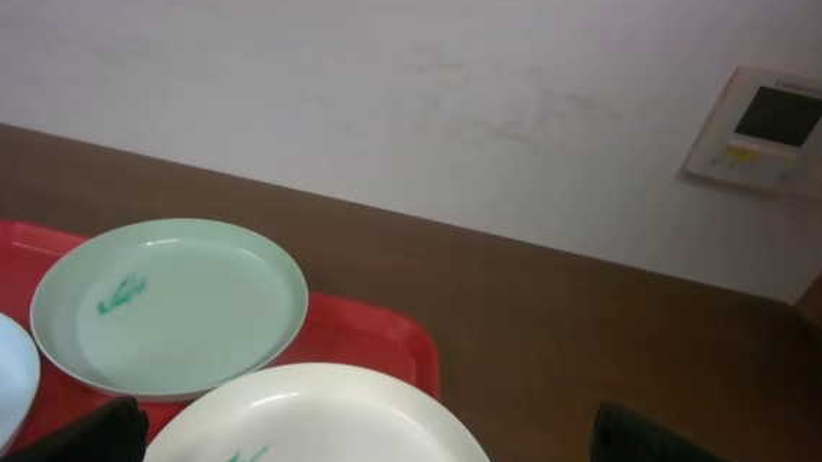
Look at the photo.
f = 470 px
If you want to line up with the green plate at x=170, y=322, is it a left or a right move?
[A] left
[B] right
A
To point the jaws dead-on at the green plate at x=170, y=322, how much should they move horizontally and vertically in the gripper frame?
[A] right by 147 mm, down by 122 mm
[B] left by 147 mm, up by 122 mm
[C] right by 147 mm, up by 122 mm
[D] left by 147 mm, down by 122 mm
D
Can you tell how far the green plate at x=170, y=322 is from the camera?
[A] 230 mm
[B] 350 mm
B
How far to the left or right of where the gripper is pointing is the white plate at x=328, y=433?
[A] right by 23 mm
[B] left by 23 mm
B
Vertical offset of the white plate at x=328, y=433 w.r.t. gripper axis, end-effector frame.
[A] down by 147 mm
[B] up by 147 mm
A
